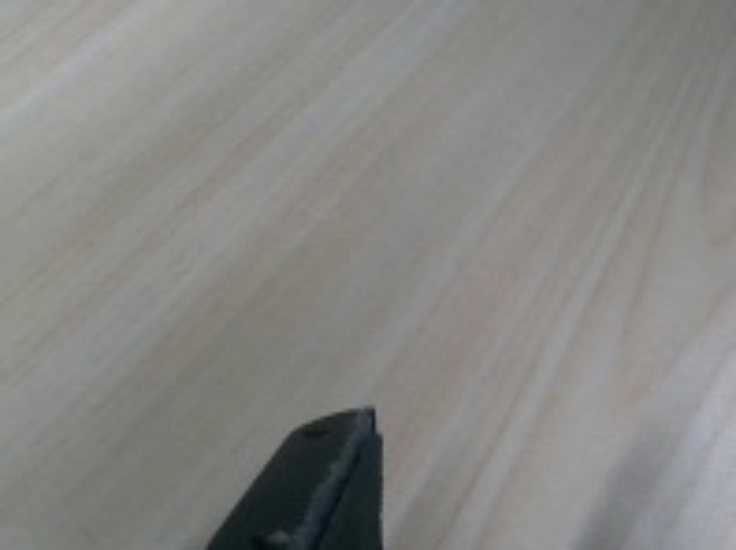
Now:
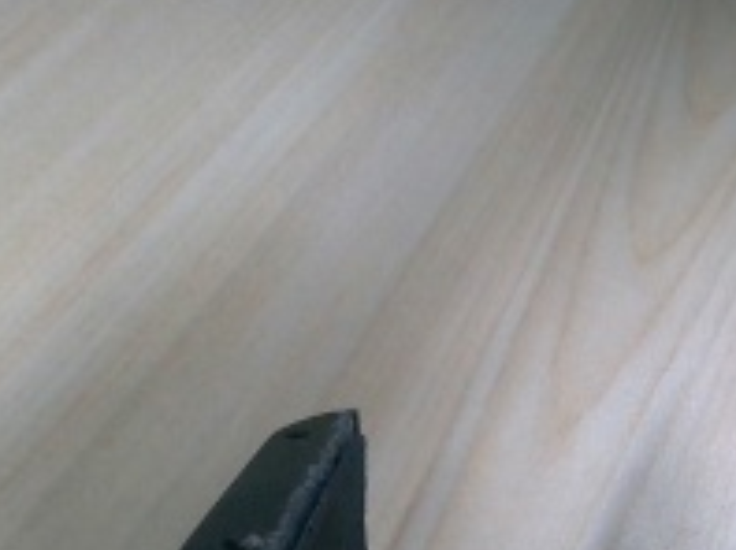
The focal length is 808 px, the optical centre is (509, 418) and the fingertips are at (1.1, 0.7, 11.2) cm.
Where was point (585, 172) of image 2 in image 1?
[661, 152]
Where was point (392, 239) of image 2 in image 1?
[472, 205]
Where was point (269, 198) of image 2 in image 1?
[354, 159]
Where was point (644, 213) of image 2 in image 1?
[717, 196]
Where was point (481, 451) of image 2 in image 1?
[550, 416]
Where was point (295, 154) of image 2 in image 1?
[381, 116]
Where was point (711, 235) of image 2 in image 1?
out of view
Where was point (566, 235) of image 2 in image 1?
[641, 212]
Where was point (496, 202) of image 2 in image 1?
[574, 175]
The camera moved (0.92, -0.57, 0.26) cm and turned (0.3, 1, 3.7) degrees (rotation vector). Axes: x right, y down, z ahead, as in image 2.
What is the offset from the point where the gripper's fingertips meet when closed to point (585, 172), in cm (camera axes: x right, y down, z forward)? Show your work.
Same point in image 1: (661, 152)
Lens distortion: small
Without the rotation = (661, 152) rotated by (-0.3, -1, -3.7) degrees = (629, 149)
Parallax in x = 629 - 585 = 44 px
Pixels from centre = 629 - 509 = 120 px
Depth = (focal length × move right - pixels from centre × move ahead) / parallax = (808 × 0.92 - 120 × 0.26) / 44 = (743.36 - 31.2) / 44 = 712.16 / 44 = 16.2 cm
Right of the camera = (x - centre x) × depth / focal length = (585 - 509) × 16.2 / 808 = 1.5 cm
Down from the camera = (y - centre y) × depth / focal length = (172 - 418) × 16.2 / 808 = -4.9 cm
Offset = (right, down, depth) - fingertips = (1.5, -4.9, 16.2) - (1.1, 0.7, 11.2) = (0.4, -5.6, 5.0) cm
Would the fingertips close on that exact spot? no
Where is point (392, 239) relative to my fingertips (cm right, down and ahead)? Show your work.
Same point in image 1: (472, 205)
Lens distortion: small
Without the rotation = (472, 205) rotated by (-0.3, -1, -3.7) degrees = (444, 213)
Parallax in x = 444 - 392 = 52 px
Pixels from centre = 444 - 509 = -65 px
Depth = (focal length × move right - pixels from centre × move ahead) / parallax = (808 × 0.92 - (-65) × 0.26) / 52 = (743.36 - (-16.9)) / 52 = 760.26 / 52 = 14.6 cm
Right of the camera = (x - centre x) × depth / focal length = (392 - 509) × 14.6 / 808 = -2.1 cm
Down from the camera = (y - centre y) × depth / focal length = (239 - 418) × 14.6 / 808 = -3.2 cm
Offset = (right, down, depth) - fingertips = (-2.1, -3.2, 14.6) - (1.1, 0.7, 11.2) = (-3.2, -3.9, 3.4) cm
Would the fingertips close on that exact spot? no
